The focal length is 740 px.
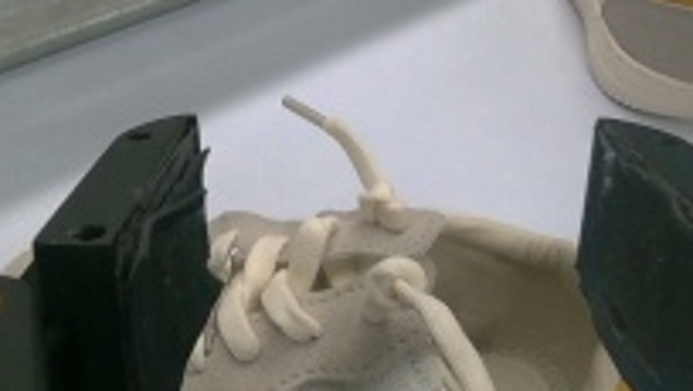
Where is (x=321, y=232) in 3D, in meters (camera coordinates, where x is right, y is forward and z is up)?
(-0.005, 0.159, -0.008)

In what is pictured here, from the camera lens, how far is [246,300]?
156mm

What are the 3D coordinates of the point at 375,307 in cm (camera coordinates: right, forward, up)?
(0.5, 14.0, -2.1)

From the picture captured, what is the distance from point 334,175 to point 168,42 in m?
0.090

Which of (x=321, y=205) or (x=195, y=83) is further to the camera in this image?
(x=195, y=83)

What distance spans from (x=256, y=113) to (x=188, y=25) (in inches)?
2.22

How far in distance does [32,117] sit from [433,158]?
144 millimetres

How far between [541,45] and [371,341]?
0.235 metres

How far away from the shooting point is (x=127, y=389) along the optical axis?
79 mm

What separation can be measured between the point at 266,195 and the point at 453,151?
77 mm

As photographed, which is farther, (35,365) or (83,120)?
(83,120)

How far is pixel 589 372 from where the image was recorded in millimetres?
171

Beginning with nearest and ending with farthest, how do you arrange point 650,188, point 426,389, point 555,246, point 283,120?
1. point 650,188
2. point 426,389
3. point 555,246
4. point 283,120

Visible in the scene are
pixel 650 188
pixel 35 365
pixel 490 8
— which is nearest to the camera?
pixel 35 365

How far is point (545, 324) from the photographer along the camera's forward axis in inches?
7.44

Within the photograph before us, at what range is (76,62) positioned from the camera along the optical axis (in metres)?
0.277

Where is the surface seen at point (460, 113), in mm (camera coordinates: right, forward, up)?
(46, 299, 33)

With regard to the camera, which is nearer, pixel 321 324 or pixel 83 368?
pixel 83 368

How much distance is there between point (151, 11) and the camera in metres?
0.299

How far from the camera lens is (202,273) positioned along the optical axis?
0.104 meters

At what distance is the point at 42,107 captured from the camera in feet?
0.850

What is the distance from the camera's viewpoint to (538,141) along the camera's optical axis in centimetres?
29.6
